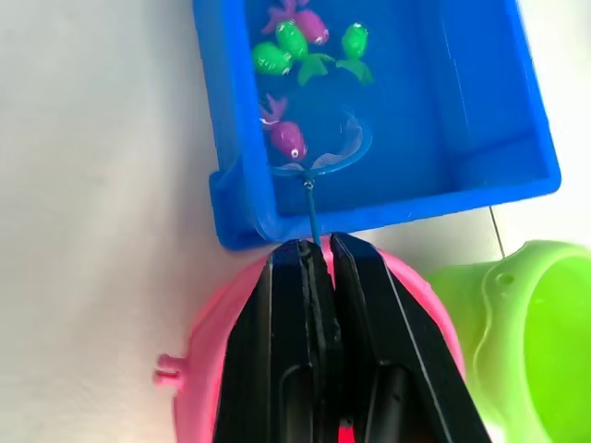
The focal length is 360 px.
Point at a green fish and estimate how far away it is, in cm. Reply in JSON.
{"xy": [354, 41], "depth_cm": 23.4}
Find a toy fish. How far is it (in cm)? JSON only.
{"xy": [271, 60], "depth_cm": 21.2}
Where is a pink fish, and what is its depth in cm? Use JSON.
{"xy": [286, 134], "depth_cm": 20.9}
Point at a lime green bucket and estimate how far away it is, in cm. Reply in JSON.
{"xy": [520, 309], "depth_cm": 16.2}
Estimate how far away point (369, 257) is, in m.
0.07
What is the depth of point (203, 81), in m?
0.21
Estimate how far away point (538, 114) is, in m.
0.21
